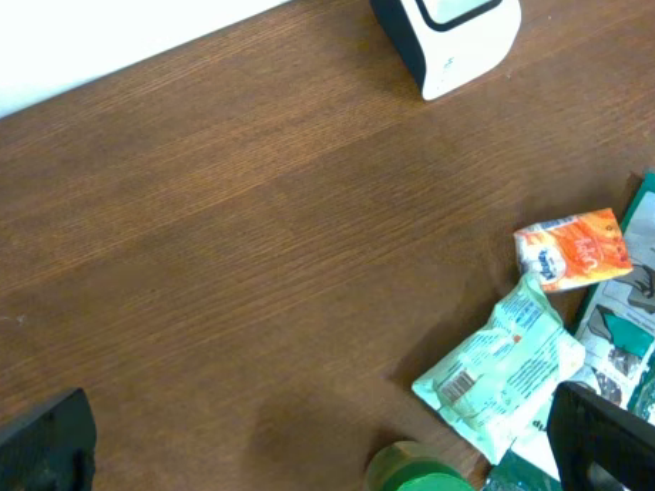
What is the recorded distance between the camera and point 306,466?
35.2cm

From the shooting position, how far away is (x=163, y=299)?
14.68 inches

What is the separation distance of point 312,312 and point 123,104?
24.6 centimetres

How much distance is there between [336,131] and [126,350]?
0.825 ft

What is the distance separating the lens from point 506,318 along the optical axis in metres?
0.350

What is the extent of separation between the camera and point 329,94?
16.18 inches

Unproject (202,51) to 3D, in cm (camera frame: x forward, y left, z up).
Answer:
(41.6, 11.2, 17.4)

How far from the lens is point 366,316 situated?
14.76 inches

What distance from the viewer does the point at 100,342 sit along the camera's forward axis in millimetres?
365

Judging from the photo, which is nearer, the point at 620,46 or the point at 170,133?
the point at 170,133

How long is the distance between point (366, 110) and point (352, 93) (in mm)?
20

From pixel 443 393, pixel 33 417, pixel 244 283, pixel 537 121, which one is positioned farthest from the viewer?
pixel 537 121

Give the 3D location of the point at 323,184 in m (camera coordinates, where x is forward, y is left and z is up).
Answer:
(0.395, 0.003, 0.052)

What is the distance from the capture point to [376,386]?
1.196ft

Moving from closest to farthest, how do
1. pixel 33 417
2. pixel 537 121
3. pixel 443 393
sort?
pixel 33 417
pixel 443 393
pixel 537 121

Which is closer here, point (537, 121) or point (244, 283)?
point (244, 283)

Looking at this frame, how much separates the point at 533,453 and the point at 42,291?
0.408 meters

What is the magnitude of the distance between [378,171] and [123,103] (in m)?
0.231

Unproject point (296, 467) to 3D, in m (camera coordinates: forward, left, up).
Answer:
(0.352, 0.023, -0.170)

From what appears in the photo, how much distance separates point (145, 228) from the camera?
1.259ft

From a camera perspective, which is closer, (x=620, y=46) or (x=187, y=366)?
(x=187, y=366)

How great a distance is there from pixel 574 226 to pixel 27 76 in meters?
0.461

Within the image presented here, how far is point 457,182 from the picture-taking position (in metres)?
0.398
